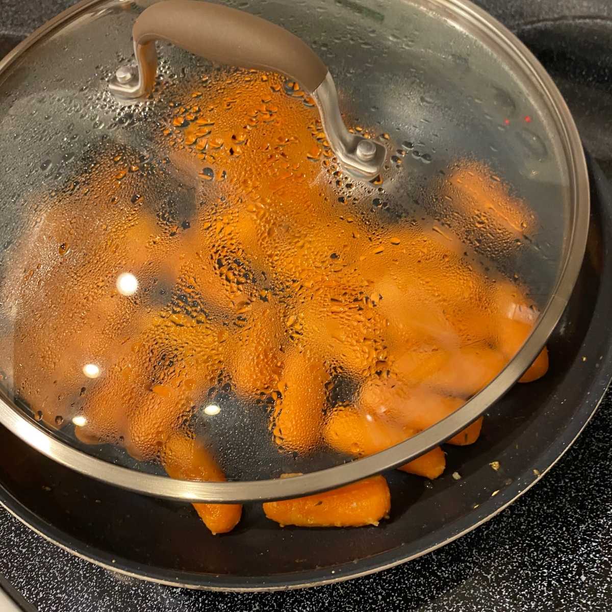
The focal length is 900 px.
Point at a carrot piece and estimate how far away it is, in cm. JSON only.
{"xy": [335, 506], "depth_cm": 38.9}
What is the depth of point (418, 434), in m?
0.354
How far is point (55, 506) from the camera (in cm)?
40.5
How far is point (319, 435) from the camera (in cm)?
36.5
